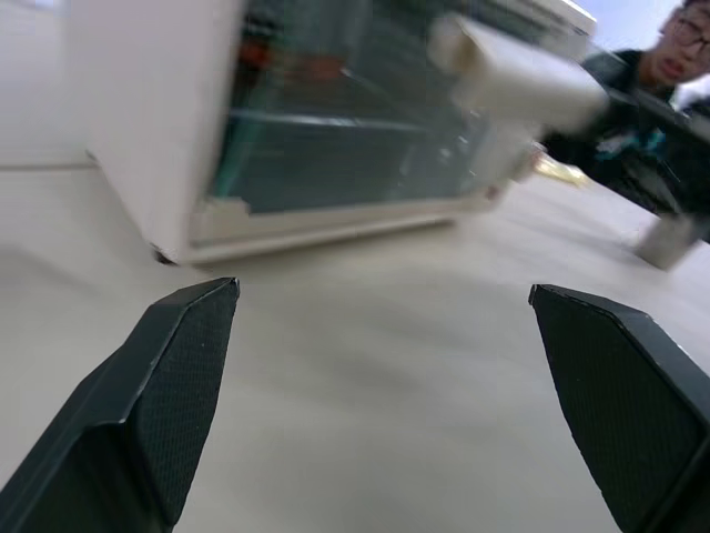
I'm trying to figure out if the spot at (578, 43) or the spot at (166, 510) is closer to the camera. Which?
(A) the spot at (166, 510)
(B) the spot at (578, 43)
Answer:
(A)
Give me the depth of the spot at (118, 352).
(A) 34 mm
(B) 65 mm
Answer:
(B)
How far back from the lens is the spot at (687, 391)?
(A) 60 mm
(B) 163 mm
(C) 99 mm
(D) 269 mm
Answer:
(A)
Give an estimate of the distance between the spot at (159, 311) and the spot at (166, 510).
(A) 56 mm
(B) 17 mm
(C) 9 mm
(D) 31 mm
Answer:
(D)
